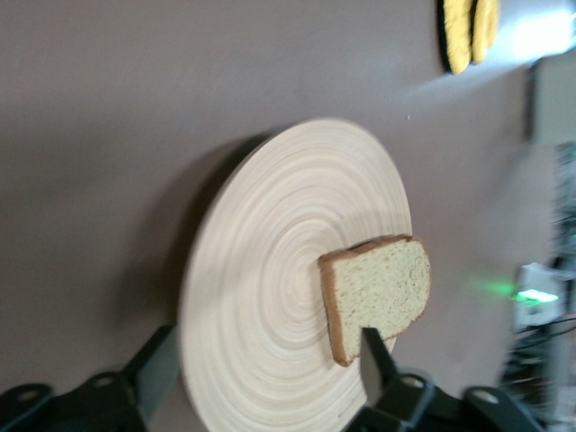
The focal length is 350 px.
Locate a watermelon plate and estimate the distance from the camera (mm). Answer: not visible
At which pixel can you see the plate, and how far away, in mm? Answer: <270, 270>, 303 millimetres
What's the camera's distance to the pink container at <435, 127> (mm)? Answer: no pink container in view
